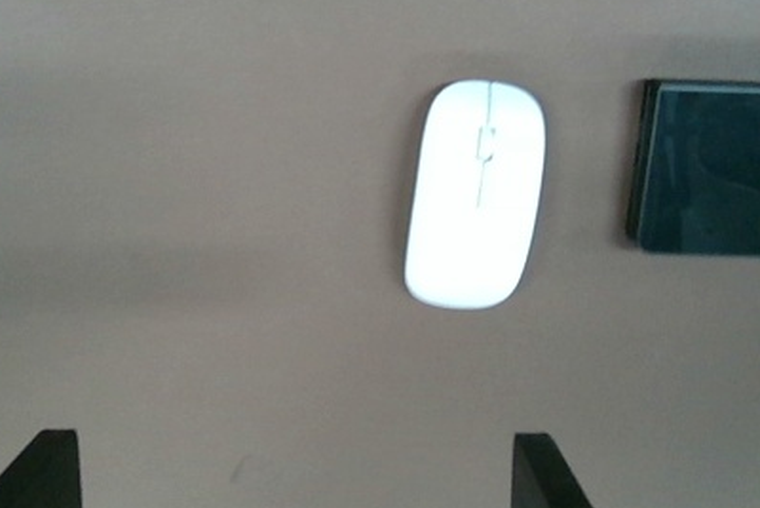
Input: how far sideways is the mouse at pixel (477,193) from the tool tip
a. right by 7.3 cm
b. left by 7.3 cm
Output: a. right by 7.3 cm
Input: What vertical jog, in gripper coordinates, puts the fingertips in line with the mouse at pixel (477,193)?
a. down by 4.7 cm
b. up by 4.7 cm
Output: b. up by 4.7 cm
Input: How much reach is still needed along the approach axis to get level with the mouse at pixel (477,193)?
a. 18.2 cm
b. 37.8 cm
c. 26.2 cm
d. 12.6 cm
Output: a. 18.2 cm
